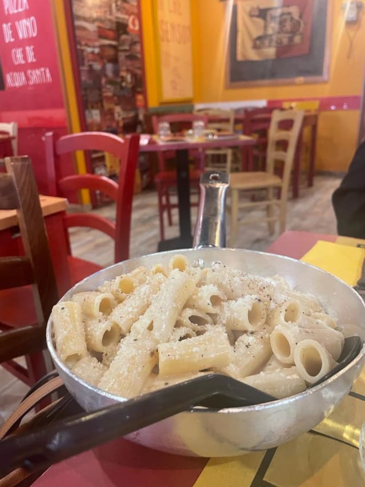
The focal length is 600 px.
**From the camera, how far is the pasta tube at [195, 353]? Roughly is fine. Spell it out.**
Sixteen inches.

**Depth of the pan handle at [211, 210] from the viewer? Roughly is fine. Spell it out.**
Twenty-one inches.

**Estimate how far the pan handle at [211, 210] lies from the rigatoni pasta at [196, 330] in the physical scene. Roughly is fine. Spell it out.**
Five inches.

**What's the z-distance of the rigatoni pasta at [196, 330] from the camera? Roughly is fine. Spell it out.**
Seventeen inches.

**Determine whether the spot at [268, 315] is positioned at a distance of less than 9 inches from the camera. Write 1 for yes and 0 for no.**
0

